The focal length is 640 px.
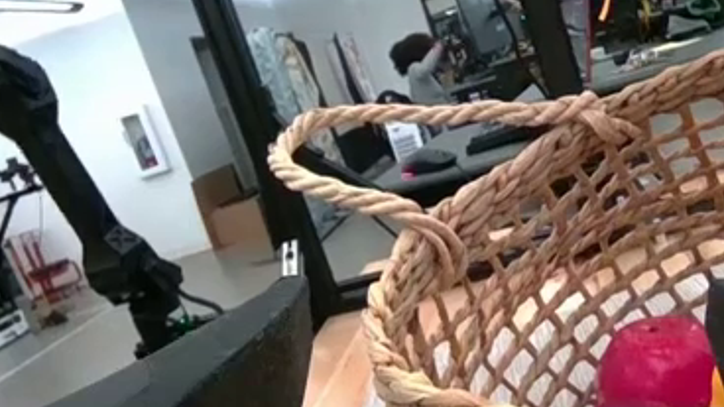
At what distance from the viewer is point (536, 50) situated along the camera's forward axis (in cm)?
66.7

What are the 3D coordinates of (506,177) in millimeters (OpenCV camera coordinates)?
(72, -13, 313)

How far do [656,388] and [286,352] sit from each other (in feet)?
0.844

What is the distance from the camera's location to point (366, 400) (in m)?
0.577

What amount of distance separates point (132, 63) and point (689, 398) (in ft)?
19.059

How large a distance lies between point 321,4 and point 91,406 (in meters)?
5.596

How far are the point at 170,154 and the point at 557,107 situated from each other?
5.640m

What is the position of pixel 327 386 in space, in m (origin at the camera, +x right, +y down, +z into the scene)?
(-0.030, 0.175, 0.631)

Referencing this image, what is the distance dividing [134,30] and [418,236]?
5.817m

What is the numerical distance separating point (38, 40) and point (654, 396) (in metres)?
6.116

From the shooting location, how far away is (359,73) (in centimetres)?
543.3

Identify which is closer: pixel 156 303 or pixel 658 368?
pixel 658 368

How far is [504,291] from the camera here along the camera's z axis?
0.322 meters

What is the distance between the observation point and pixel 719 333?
9.8cm

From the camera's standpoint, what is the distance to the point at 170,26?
5.674 metres

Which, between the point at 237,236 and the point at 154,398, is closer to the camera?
the point at 154,398

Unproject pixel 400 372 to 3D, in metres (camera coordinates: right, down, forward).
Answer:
(0.011, 0.047, 0.180)

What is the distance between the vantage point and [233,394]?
0.079 metres

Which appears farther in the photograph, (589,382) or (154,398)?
(589,382)

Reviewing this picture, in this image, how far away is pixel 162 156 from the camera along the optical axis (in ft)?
18.704

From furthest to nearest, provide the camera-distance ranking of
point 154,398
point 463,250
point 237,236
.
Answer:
point 237,236
point 463,250
point 154,398

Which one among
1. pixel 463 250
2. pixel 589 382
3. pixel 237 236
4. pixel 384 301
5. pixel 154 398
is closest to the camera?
pixel 154 398

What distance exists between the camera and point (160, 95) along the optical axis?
18.492ft
